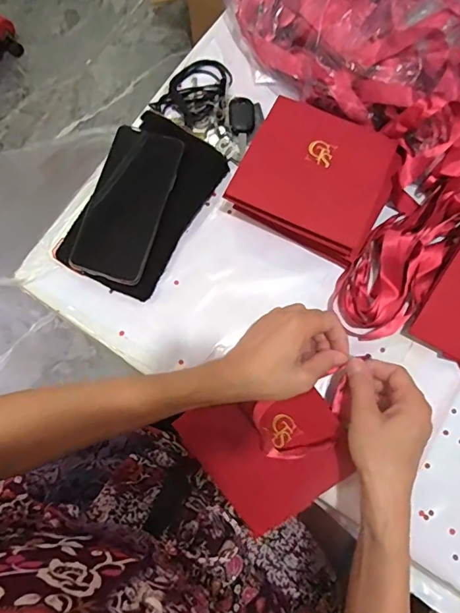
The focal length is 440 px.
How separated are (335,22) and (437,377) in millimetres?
380

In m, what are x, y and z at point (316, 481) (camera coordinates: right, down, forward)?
(0.082, 0.166, 0.418)

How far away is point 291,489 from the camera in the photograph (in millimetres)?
423

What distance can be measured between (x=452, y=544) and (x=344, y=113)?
44.3cm

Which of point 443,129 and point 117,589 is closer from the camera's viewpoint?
point 117,589

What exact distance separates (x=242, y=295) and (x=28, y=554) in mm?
307

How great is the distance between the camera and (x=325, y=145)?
0.462 meters

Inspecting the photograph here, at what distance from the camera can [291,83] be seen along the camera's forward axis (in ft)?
1.664

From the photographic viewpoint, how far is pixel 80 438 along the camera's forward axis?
0.352 metres

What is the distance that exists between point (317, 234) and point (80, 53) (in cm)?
145.9

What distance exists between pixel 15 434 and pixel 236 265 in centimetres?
27.1

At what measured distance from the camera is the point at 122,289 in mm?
460

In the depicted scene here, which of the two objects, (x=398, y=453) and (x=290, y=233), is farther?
(x=290, y=233)

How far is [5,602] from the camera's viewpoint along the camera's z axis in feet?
0.703

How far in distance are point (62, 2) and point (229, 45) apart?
51.84 inches

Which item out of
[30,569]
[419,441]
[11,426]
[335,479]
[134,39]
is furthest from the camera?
[134,39]

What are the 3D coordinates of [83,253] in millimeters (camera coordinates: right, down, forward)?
(-155, -56, 465)

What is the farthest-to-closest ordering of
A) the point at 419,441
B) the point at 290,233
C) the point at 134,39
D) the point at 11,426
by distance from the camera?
the point at 134,39 → the point at 290,233 → the point at 419,441 → the point at 11,426

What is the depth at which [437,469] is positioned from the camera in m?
0.428

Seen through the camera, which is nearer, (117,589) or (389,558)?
(117,589)

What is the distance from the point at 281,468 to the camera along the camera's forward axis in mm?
423

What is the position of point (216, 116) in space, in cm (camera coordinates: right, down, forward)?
(-1.5, -21.6, 50.2)

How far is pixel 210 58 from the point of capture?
532 millimetres
